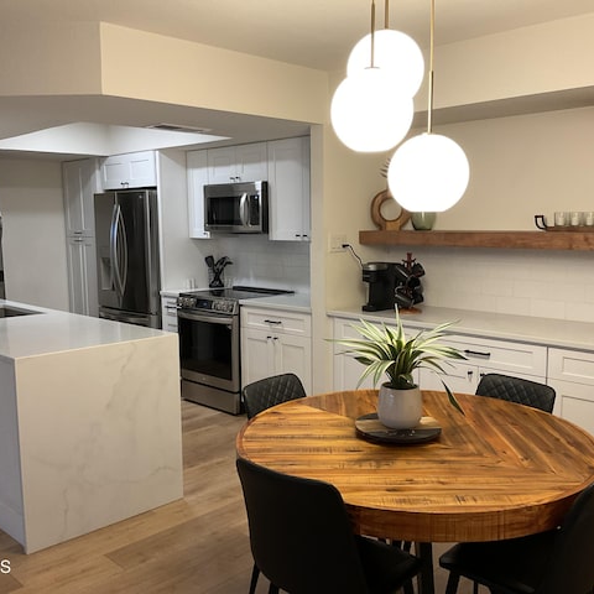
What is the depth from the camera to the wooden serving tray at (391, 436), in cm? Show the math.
Opposite edges: (355, 427), (441, 432)
Actual size across the view ≈ 28.9 cm
Size in the image = √((441 - 355)² + (432 - 427)²) = 86 px
Focal length ≈ 640 px
Distance = focal length · actual size / size in the image = 640 · 28.9 / 86 = 215.1 cm
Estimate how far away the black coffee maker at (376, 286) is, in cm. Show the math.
Opposite edges: (378, 261), (378, 311)
Actual size across the view ≈ 33.6 cm
Size in the image = 311 - 261 = 50 px
Distance = focal length · actual size / size in the image = 640 · 33.6 / 50 = 430.1 cm
